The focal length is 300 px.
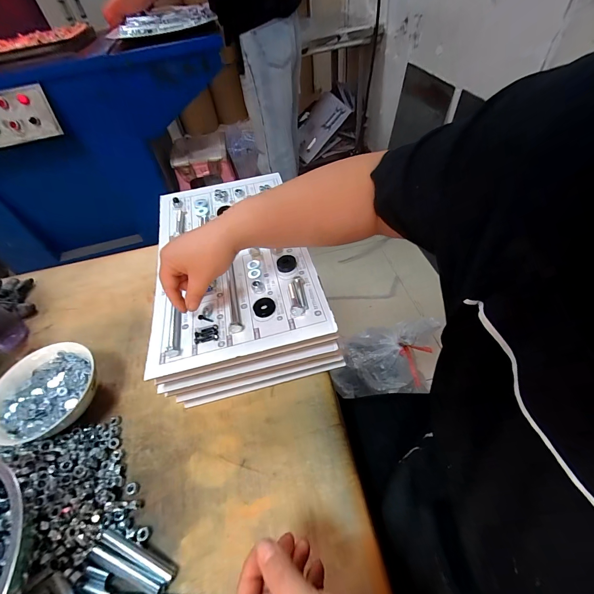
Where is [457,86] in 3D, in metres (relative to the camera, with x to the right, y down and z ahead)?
(0.593, -0.780, 1.117)

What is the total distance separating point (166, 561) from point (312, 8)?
258.7 cm

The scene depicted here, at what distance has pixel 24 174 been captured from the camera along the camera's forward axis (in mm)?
1319

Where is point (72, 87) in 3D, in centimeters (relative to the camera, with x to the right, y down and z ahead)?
(-84.4, -78.8, 113.2)

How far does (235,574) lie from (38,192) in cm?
175.5

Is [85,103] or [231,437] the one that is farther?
[85,103]

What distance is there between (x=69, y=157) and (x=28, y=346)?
115.8cm

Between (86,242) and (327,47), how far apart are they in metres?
1.649

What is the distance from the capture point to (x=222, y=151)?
160.8 cm

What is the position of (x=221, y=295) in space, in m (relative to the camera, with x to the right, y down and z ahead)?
(-0.110, -0.002, 0.438)

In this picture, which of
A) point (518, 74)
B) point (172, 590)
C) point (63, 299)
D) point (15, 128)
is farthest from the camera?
point (15, 128)

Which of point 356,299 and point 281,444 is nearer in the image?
point 281,444

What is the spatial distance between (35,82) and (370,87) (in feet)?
5.219

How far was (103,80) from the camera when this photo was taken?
1.141 m

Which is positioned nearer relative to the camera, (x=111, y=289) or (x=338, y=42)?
(x=111, y=289)

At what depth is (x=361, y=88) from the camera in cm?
174.4

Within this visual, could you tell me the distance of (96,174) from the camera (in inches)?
55.62

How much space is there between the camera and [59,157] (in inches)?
51.30

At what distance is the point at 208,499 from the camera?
35.8 cm

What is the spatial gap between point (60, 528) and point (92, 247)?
68.45 inches

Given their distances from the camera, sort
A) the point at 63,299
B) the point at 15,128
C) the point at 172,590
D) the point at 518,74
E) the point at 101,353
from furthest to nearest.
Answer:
the point at 15,128 > the point at 518,74 > the point at 63,299 > the point at 101,353 > the point at 172,590

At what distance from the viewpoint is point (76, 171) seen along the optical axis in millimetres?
1375

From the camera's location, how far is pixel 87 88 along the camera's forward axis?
3.773ft
